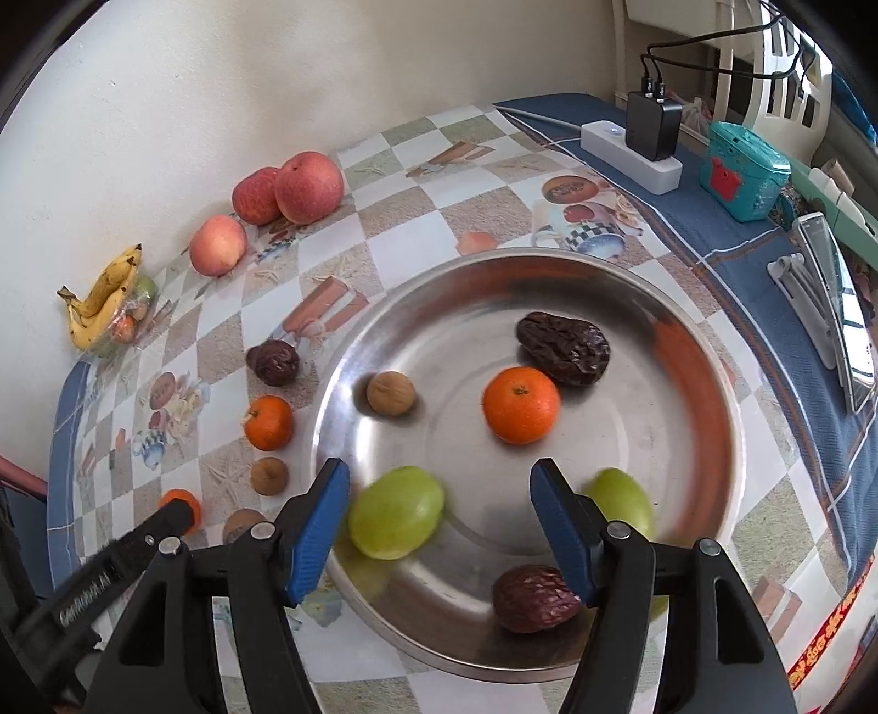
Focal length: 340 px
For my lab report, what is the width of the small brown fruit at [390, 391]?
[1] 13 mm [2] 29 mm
[2]

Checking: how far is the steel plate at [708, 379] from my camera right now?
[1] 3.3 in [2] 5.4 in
[2]

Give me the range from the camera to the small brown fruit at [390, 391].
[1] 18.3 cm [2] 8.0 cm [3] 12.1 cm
[1]

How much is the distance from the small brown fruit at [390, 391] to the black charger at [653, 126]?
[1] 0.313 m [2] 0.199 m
[1]

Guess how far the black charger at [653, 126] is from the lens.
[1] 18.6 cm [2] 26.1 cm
[1]

